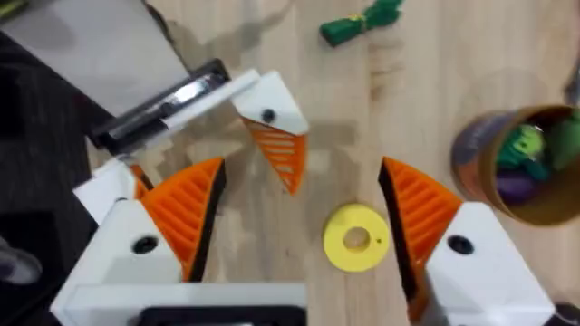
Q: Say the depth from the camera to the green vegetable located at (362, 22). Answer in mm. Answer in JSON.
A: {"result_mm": 403}
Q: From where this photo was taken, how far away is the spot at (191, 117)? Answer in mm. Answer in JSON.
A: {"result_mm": 230}
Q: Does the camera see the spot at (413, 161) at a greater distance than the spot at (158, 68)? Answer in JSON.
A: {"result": true}
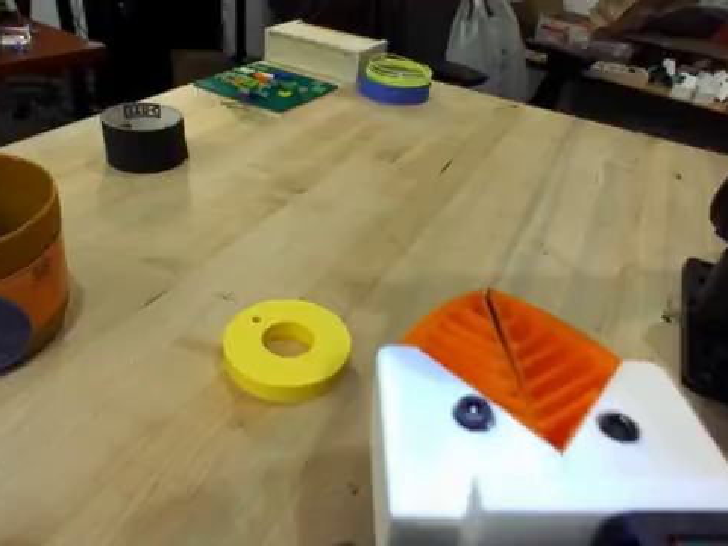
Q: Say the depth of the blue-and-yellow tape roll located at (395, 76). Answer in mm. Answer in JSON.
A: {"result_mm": 885}
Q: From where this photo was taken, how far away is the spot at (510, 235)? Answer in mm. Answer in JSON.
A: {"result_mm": 577}
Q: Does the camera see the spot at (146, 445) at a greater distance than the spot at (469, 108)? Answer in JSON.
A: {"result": false}
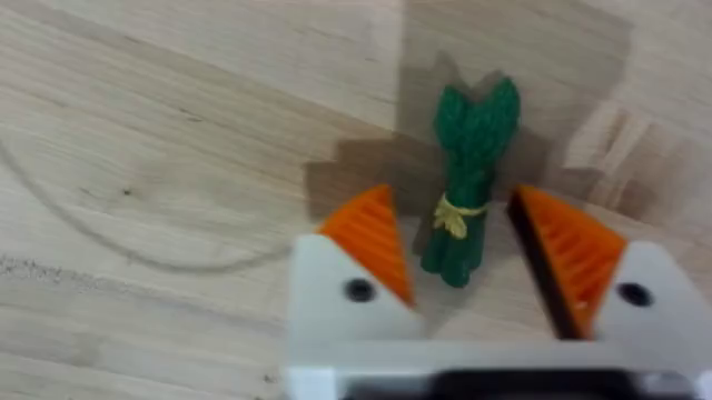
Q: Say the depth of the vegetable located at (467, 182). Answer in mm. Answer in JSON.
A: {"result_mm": 184}
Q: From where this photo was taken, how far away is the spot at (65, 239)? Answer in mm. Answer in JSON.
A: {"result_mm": 210}
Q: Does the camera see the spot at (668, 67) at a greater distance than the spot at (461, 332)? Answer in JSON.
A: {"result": false}
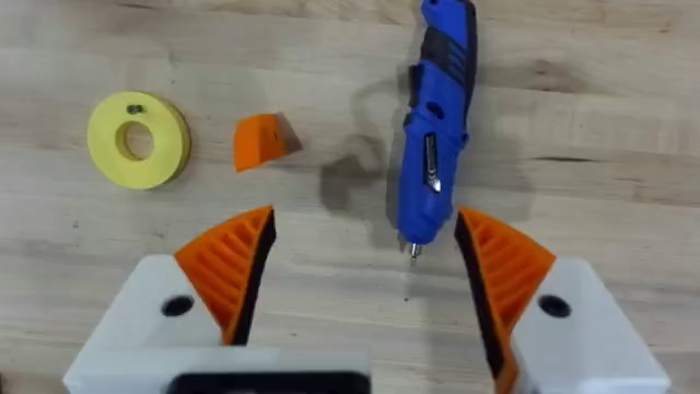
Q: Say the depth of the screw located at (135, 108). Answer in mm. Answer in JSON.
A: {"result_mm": 354}
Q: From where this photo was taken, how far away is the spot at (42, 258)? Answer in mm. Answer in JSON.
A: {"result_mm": 409}
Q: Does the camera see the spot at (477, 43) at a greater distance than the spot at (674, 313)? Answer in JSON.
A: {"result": false}
